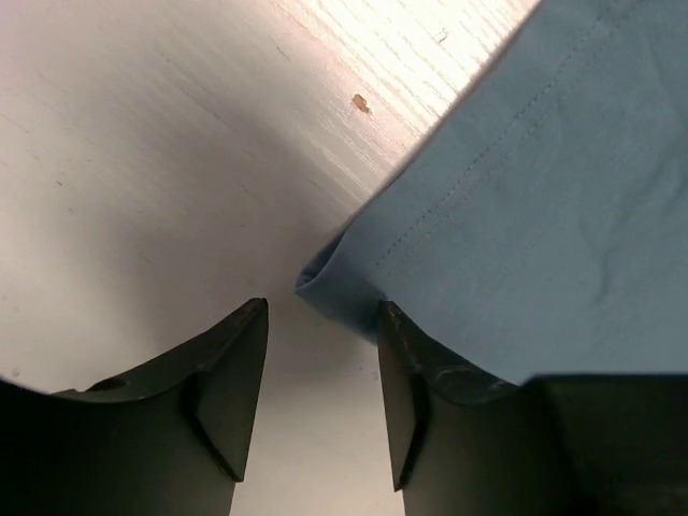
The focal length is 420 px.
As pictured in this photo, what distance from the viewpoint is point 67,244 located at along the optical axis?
5.60 inches

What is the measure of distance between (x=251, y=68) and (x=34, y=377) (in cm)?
14.6

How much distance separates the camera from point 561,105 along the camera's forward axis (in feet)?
0.430

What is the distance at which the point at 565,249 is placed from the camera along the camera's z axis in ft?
0.502

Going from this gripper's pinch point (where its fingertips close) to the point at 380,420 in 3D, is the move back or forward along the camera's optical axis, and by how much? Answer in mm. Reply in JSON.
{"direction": "forward", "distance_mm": 34}

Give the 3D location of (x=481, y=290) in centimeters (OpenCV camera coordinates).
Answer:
(5.5, 1.1, 15.8)

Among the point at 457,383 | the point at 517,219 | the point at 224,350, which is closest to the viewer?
the point at 457,383

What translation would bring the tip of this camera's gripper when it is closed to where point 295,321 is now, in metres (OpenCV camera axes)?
(-0.010, 0.006, 0.011)

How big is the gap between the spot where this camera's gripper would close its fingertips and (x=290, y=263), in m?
0.019

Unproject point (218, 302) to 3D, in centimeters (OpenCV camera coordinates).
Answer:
(-4.3, 1.5, 15.5)

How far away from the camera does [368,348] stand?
16.7cm

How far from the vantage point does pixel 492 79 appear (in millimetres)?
127

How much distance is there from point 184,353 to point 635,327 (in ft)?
0.567

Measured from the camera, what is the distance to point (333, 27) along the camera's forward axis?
0.119 meters

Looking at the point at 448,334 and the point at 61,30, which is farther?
the point at 448,334

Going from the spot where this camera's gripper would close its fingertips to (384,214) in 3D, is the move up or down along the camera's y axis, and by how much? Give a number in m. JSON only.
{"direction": "up", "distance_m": 0.033}

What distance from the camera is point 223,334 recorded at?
107 mm

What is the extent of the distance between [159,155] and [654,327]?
0.650 feet

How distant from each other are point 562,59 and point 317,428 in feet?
0.539

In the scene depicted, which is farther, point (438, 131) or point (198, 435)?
point (438, 131)

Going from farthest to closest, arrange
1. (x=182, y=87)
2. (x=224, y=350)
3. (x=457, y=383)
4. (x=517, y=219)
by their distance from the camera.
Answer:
(x=517, y=219) → (x=182, y=87) → (x=224, y=350) → (x=457, y=383)

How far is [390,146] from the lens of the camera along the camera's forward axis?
0.134 meters

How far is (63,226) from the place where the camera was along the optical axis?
0.457 feet

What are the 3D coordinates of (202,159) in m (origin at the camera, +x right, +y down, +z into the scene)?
(-0.042, -0.032, 0.133)

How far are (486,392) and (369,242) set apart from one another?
84 millimetres

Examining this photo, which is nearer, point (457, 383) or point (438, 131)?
point (457, 383)

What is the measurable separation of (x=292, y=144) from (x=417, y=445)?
0.094 m
